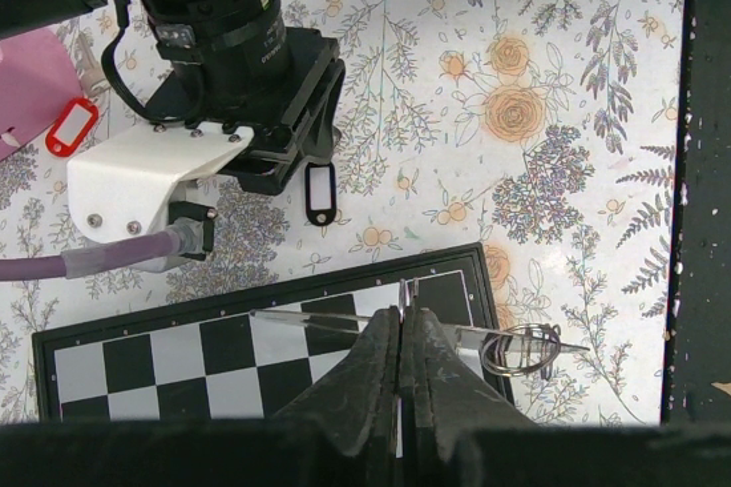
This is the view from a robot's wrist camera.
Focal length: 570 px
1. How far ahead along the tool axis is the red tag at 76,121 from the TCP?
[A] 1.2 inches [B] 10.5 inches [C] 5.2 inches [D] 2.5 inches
[B]
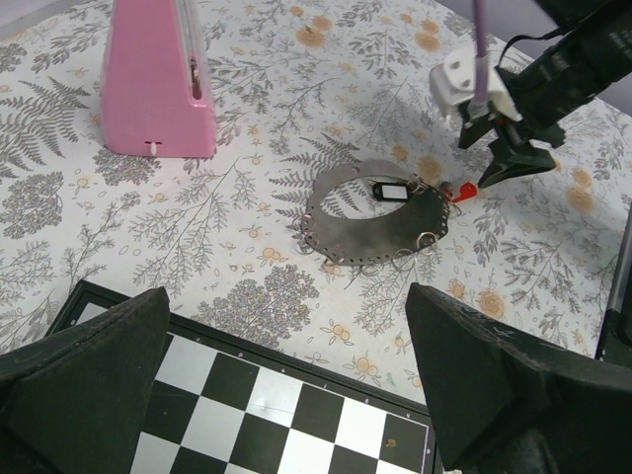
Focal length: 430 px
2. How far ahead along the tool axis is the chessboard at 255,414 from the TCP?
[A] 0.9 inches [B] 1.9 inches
[A]
